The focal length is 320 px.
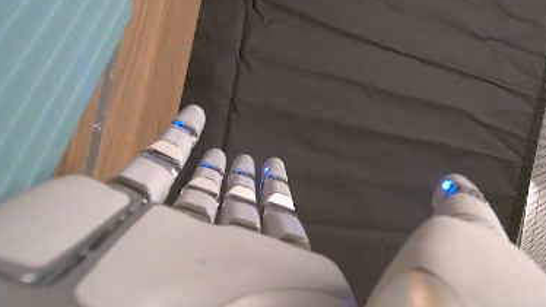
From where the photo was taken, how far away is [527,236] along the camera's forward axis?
142.0 centimetres

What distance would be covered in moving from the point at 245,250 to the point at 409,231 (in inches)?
28.66

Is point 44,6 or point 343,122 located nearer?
point 44,6

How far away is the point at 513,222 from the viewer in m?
0.766

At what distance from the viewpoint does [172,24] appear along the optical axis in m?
0.395

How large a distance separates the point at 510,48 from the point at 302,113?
1.789 ft

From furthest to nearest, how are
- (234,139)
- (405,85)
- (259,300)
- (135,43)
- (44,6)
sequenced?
1. (405,85)
2. (234,139)
3. (135,43)
4. (44,6)
5. (259,300)

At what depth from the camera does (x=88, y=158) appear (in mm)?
257

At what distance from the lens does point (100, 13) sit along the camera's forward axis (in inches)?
5.40

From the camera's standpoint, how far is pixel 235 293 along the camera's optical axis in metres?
0.062

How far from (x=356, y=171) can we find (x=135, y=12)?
516mm

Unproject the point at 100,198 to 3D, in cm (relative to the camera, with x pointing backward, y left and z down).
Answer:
(-7.5, 3.7, 0.9)

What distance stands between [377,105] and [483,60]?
0.299m

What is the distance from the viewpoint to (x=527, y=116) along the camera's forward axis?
746 millimetres

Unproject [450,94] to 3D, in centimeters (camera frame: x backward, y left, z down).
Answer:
(-71.0, -41.4, -12.7)

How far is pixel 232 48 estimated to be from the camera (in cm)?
60.5

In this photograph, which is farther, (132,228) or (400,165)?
(400,165)

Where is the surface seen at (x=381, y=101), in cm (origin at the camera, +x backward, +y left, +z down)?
(-68.3, -24.0, -10.5)

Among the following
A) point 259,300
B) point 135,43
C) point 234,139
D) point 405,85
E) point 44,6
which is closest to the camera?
point 259,300

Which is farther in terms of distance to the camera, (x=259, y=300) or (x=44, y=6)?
(x=44, y=6)

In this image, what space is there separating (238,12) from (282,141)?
23.7cm

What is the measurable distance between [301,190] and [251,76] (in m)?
0.230

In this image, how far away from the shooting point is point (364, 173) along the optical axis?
2.240 feet
